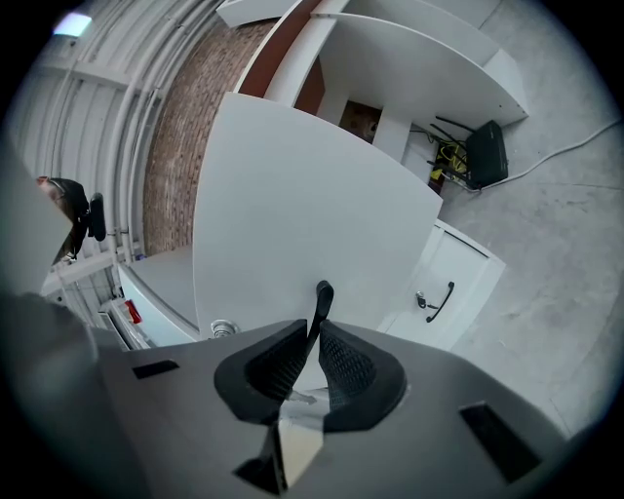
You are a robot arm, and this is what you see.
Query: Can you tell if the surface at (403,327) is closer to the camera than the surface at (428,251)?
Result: no
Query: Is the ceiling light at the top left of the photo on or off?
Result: The ceiling light is on.
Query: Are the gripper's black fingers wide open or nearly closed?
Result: The gripper is nearly closed, with its fingertips close together.
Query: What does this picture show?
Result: A fisheye view past a black-fingered gripper shows white furniture panels, a curved black handle, a black object with cables, a concrete floor and a brick wall.
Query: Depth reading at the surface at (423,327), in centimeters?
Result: 30.6 centimetres
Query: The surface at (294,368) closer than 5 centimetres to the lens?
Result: no
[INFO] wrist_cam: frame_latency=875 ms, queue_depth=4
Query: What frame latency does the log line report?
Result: The log line reports a frame latency of 875 ms.
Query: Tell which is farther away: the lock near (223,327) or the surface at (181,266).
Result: the surface at (181,266)
